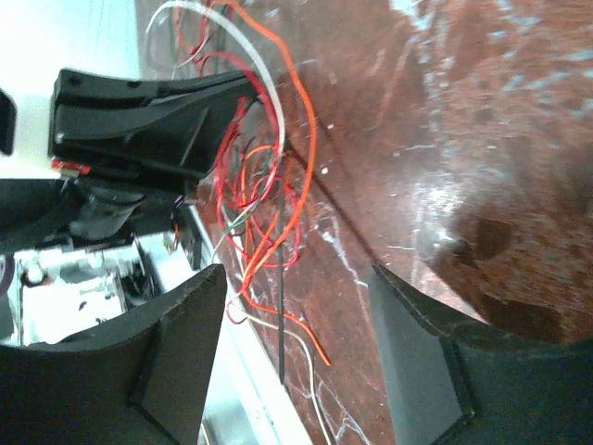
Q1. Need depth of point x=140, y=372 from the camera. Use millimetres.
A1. 61 mm

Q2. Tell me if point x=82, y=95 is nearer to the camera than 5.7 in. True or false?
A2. false

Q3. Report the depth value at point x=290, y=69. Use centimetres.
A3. 21.2 cm

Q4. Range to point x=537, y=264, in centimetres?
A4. 11.2 cm

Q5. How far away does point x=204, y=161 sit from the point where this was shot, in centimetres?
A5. 26.5 cm

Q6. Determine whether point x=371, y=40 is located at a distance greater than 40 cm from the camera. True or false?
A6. false

